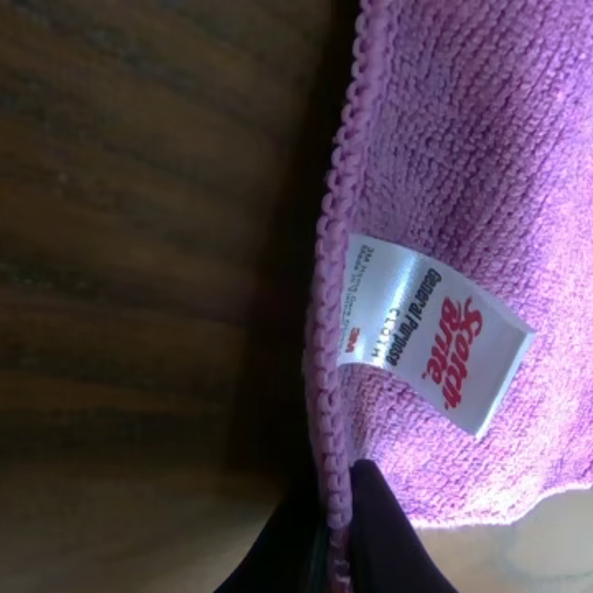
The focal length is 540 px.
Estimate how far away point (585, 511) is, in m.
0.205
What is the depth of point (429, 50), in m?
0.077
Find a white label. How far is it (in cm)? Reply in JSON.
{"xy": [432, 330], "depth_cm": 8.4}
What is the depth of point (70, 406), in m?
0.064
